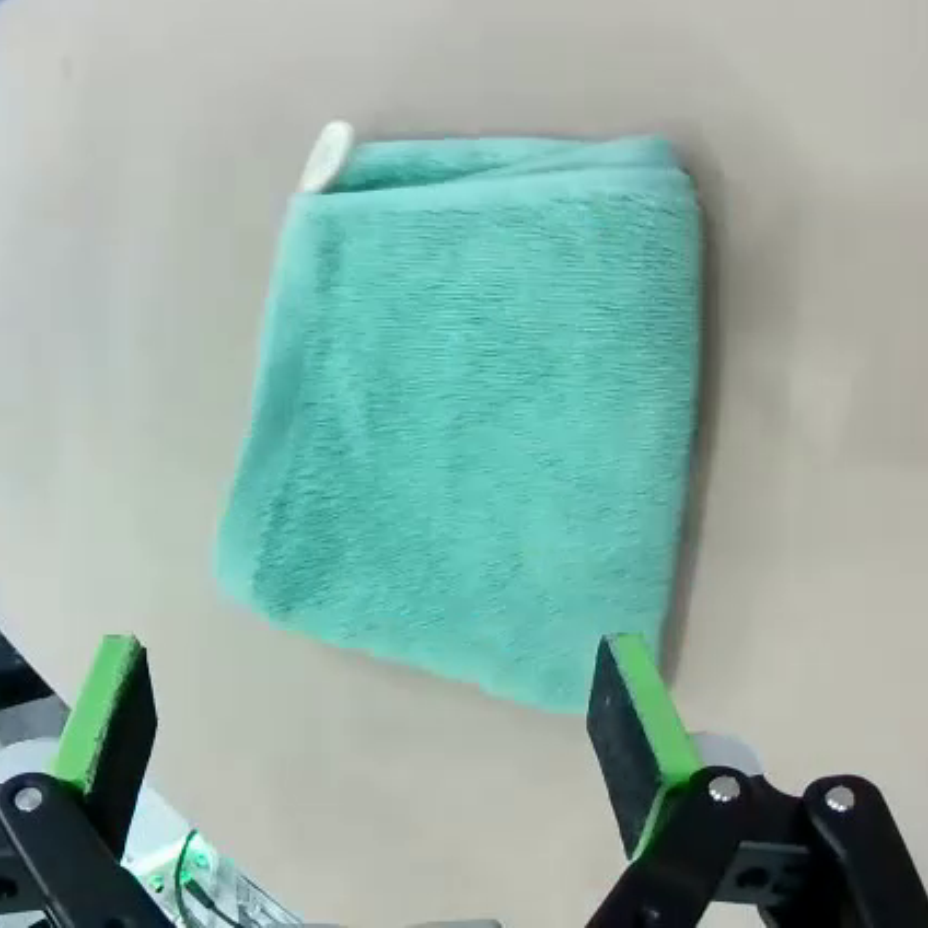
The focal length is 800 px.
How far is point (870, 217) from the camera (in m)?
0.179
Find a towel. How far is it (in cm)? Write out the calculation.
Location: (473, 414)
Opposite edges: (423, 669), (532, 139)
Size in pixels = √((532 − 423)² + (669 − 139)²) = 541 px
Real size ≈ 19.4 cm
Distance from the camera = focal length × real size / size in pixels = 800 × 19.4 / 541 = 28.7 cm
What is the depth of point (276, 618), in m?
0.325
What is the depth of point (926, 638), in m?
0.174
